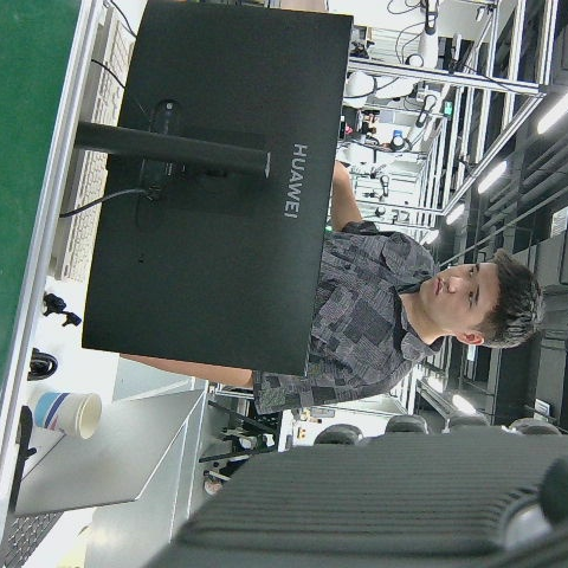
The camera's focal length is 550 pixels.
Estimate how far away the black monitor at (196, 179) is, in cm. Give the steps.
Actual size ≈ 32.4 cm
Endpoints: (107, 168), (328, 196)
Size in the image = √((328 - 107)² + (196 - 168)²) = 223 px
Distance = focal length × actual size / size in the image = 550 × 32.4 / 223 = 79.9 cm
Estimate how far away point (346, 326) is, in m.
1.12
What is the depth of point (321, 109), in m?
0.80
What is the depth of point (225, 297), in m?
0.78
